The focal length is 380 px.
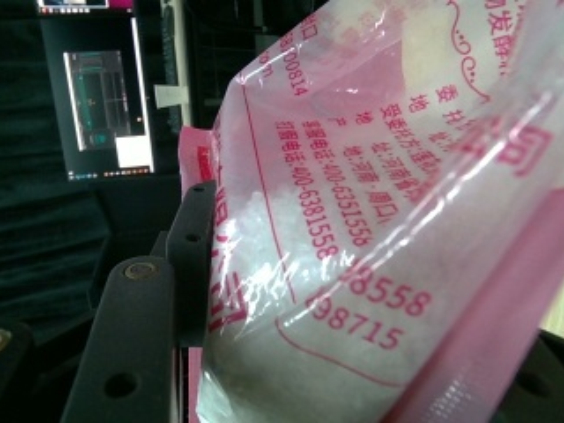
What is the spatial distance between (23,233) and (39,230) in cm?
8.7

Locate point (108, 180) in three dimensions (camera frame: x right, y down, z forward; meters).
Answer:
(-0.818, -0.146, 1.741)

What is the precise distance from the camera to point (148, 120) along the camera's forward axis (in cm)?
169.7

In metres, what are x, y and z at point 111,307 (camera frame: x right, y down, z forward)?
(-0.030, 0.017, 0.065)

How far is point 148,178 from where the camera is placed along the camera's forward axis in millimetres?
1761

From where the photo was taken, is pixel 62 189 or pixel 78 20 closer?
pixel 78 20

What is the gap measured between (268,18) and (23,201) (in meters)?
1.599

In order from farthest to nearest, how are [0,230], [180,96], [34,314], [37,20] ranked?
[34,314] > [0,230] > [37,20] > [180,96]

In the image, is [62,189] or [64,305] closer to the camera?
[62,189]

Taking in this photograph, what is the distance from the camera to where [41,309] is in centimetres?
208.9

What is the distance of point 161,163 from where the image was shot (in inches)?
69.69

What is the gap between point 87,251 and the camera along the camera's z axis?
6.776ft

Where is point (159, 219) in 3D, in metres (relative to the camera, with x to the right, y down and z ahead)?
(-0.630, 0.041, 1.922)

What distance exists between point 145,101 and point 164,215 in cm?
57.2

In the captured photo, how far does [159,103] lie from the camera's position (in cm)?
135.9

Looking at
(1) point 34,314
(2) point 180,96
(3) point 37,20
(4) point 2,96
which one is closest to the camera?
(2) point 180,96

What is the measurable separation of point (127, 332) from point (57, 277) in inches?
94.06

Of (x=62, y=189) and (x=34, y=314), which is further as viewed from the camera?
(x=34, y=314)

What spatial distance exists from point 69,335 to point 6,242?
2.392 m

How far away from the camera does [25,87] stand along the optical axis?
177.7 cm

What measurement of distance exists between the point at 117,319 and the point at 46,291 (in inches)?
96.04

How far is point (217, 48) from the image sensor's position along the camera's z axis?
5.990ft

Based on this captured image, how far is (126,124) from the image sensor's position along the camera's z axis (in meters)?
1.681
